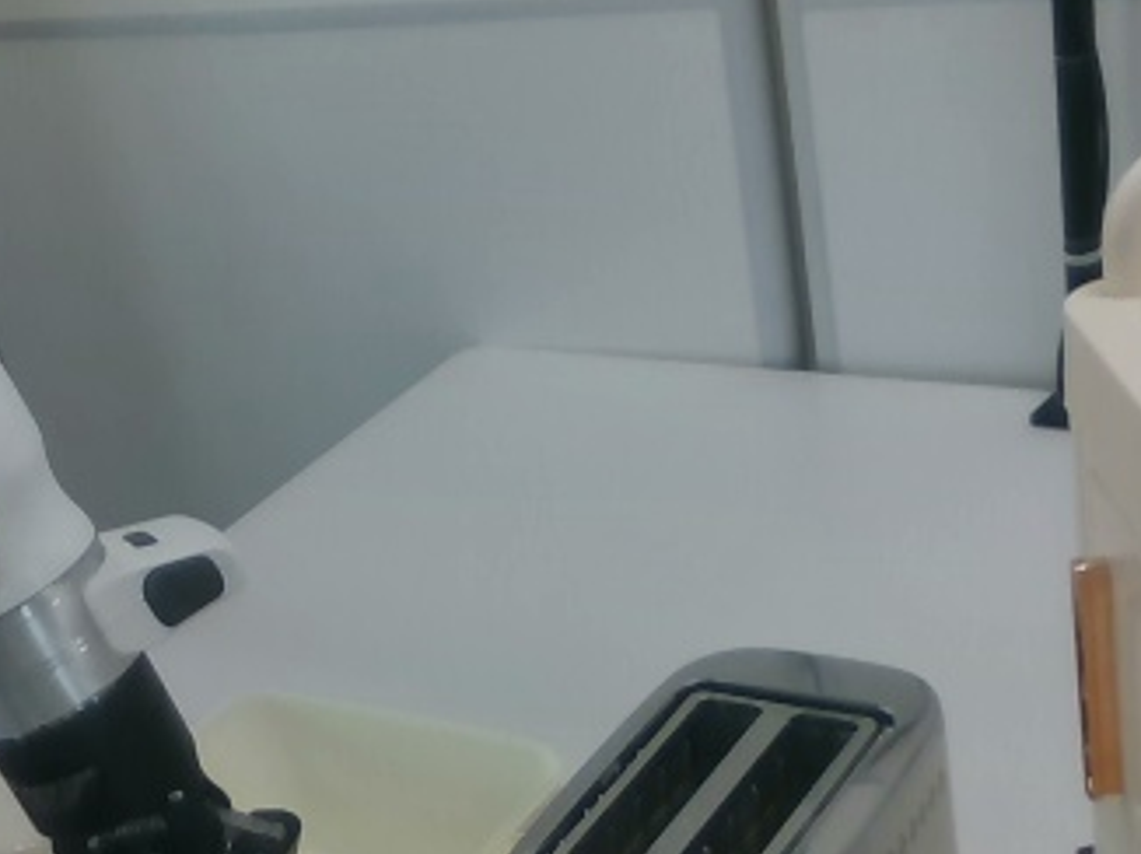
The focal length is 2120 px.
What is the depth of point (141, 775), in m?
0.835
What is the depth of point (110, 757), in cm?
82.7
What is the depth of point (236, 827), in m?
0.859
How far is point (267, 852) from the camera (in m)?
0.851
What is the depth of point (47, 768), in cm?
82.6
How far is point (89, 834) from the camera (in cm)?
83.9
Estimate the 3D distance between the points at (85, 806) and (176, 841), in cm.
4.7
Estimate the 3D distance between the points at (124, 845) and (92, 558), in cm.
12.8
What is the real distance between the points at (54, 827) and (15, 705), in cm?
6.2
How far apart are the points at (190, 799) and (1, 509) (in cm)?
14.4
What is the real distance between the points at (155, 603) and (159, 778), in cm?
7.1
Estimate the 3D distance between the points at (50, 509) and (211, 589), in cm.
7.1
